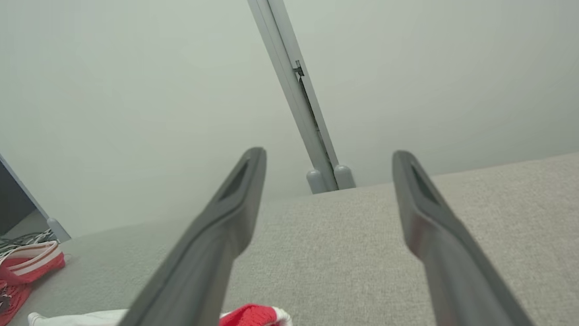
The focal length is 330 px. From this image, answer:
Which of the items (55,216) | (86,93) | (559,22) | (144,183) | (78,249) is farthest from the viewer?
(55,216)

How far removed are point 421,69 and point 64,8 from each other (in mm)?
784

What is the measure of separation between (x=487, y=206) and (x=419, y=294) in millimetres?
127

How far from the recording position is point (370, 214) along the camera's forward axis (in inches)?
14.42

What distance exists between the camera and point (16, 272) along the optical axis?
50.2 centimetres

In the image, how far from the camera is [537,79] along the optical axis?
1.695 ft

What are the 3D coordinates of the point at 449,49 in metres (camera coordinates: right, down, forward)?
(0.288, -0.206, 0.540)

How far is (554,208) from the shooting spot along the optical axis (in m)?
0.27

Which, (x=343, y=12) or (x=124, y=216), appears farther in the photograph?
(x=124, y=216)

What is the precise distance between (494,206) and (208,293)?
0.32 metres

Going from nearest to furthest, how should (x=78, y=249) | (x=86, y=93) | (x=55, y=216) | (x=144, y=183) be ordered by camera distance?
(x=78, y=249), (x=86, y=93), (x=144, y=183), (x=55, y=216)

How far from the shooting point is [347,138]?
0.70 metres

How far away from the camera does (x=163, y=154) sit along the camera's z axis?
0.89 m

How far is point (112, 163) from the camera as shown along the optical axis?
0.97 m

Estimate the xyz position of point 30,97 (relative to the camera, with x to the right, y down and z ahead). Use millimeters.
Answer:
(-689, -175, 926)

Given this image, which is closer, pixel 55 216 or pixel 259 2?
pixel 259 2

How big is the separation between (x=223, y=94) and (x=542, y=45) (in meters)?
0.64

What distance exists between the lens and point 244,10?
2.051 ft

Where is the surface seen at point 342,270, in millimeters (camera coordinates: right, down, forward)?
(50, 100, 303)

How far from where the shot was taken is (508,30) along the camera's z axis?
0.49 m

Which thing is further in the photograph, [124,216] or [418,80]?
[124,216]

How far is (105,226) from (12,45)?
0.58m
